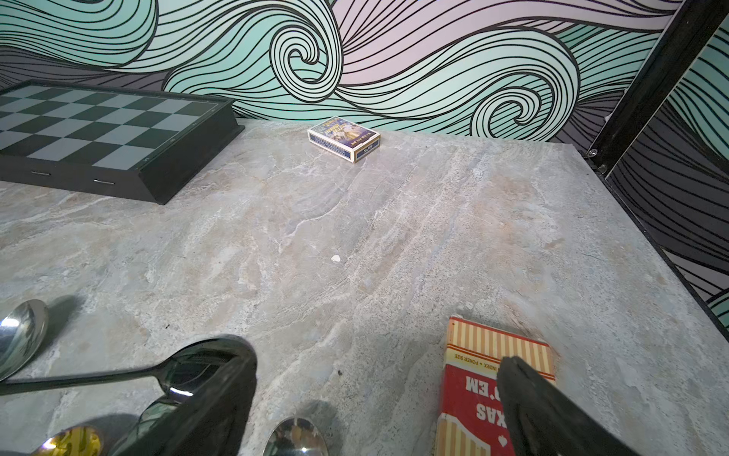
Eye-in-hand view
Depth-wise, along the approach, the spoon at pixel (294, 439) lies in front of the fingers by 17 millimeters.
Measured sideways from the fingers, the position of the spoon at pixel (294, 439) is 44 millimeters left.
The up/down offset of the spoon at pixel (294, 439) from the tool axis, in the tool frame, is 80 millimeters down.
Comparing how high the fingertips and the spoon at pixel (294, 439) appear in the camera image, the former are higher.
